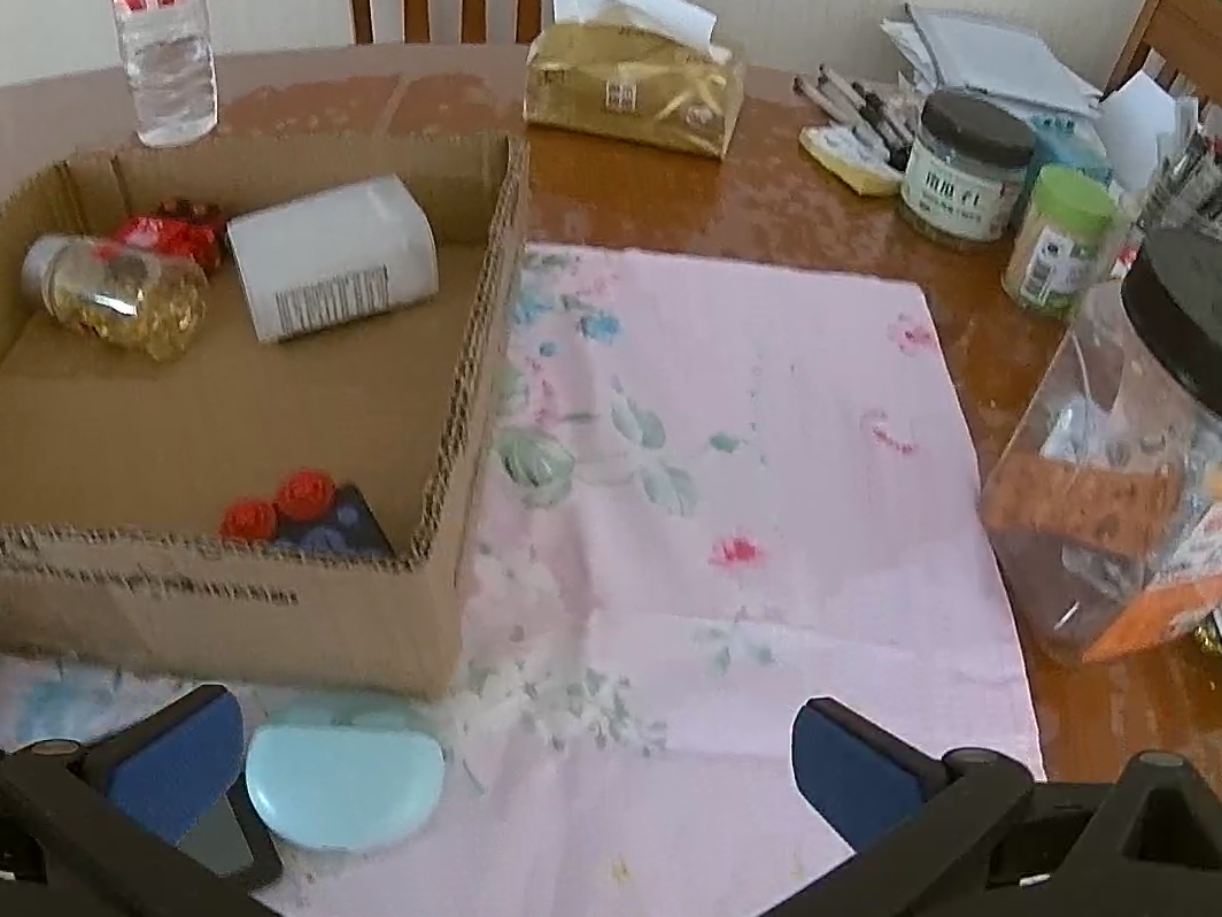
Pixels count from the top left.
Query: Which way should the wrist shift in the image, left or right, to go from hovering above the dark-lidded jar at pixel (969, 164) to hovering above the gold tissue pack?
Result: Left
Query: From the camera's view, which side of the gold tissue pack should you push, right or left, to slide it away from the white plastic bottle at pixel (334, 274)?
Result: Left
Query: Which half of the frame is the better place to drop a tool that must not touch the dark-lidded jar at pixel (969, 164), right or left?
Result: Left
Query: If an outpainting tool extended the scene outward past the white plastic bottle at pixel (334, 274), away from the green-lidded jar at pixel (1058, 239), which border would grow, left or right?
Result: Left
